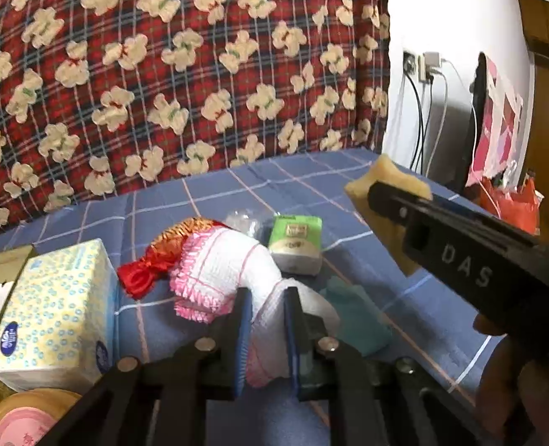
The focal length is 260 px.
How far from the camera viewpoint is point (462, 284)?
62 mm

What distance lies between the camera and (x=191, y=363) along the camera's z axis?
0.211 ft

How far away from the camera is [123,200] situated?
14.61 inches

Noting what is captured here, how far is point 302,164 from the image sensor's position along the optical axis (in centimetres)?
49.8

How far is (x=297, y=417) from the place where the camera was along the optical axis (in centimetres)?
12.0

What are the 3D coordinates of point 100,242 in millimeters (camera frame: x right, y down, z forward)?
(-153, 16, 187)

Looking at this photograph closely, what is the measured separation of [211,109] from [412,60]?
2.096ft

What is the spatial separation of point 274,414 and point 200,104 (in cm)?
45.2

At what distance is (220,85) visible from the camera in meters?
0.405

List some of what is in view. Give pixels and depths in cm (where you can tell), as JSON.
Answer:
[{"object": "blue checked bedspread", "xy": [174, 212], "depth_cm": 33.6}, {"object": "clear plastic bag", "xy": [241, 221]}, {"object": "green tissue pack", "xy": [296, 244], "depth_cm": 22.9}, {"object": "red brocade pouch", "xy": [158, 254], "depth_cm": 21.3}, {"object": "round pink tin", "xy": [24, 430]}, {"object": "yellow tissue box", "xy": [57, 313], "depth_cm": 11.2}]

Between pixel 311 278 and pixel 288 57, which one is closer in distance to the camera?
pixel 311 278

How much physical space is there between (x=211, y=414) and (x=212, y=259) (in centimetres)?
9.7

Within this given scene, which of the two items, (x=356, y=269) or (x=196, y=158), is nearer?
(x=356, y=269)

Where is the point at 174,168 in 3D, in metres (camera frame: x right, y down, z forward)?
(-0.184, -0.102, 0.441)

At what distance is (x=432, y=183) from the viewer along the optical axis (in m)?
0.431

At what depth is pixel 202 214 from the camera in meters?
0.333

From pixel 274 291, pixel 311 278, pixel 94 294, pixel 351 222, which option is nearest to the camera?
pixel 274 291

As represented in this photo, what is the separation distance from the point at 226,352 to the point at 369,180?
140 millimetres
